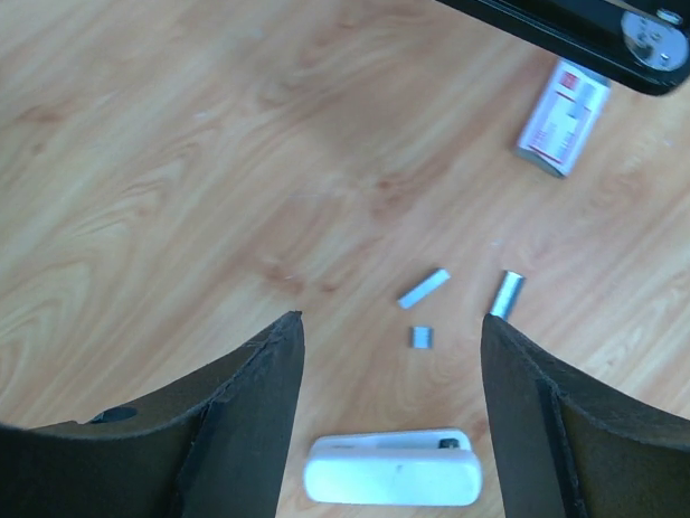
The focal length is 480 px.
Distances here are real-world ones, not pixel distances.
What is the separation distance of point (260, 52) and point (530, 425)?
301mm

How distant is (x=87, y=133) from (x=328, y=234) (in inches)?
6.50

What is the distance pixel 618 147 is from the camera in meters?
0.320

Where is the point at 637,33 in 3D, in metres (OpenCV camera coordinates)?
(0.105, -0.081, 0.163)

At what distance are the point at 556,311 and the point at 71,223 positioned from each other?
0.325 m

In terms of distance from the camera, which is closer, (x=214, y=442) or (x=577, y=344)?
(x=214, y=442)

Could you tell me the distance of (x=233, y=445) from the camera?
84 millimetres

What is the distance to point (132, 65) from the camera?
32.6 centimetres

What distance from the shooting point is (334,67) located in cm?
32.4

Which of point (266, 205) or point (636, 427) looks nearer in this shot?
point (636, 427)

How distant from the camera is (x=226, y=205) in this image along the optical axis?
324 millimetres

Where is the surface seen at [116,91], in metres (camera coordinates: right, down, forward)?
(-0.145, -0.107, 0.326)

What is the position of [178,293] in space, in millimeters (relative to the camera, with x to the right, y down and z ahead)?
(-107, 23, 325)

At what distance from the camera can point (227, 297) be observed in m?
0.324

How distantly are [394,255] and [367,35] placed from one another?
5.82 inches

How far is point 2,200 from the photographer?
326 millimetres

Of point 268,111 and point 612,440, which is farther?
point 268,111

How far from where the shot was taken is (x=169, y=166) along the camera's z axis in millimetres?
325

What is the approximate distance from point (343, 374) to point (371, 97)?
185 millimetres

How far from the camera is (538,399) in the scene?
0.086m

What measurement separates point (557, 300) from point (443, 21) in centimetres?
20.5
